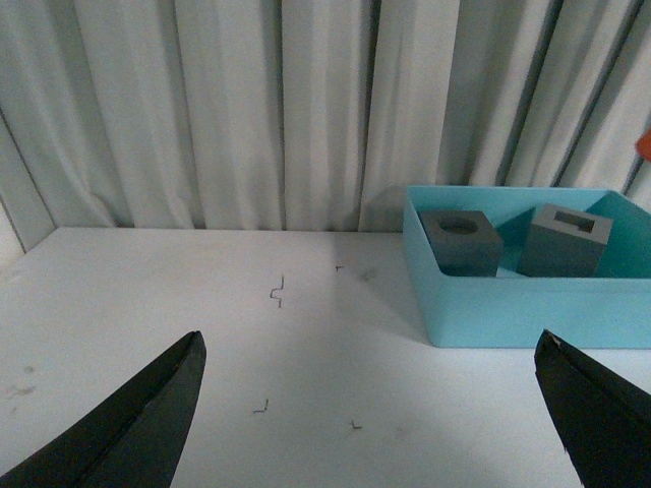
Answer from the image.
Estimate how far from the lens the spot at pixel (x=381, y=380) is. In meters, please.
around 0.418 meters

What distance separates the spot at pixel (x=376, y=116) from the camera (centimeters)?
around 55.3 centimeters

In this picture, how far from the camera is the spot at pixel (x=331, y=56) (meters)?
around 0.518 meters

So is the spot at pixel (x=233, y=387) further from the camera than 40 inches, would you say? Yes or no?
no

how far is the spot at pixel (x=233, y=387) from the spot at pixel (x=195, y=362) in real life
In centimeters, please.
around 33.8 centimeters

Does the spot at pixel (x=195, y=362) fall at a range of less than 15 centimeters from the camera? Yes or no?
yes

